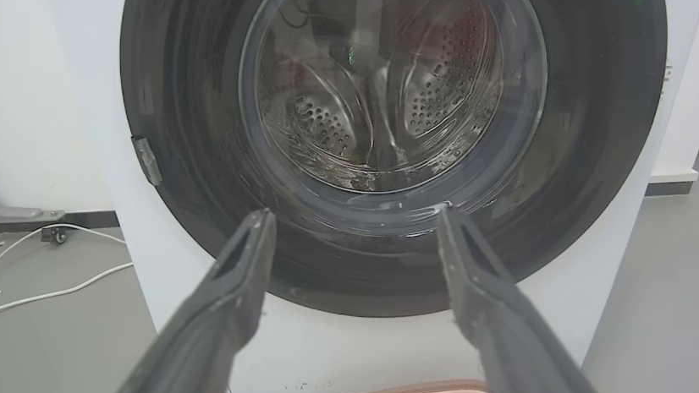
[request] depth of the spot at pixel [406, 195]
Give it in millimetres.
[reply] About 513 millimetres.
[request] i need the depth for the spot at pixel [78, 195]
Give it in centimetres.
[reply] Depth: 111.3 centimetres.
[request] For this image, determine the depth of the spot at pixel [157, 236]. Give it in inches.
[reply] The depth is 18.8 inches.
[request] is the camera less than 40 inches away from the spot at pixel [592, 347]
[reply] yes
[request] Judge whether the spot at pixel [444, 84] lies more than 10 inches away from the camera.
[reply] yes
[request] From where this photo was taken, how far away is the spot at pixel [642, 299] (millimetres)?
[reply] That's 822 millimetres.
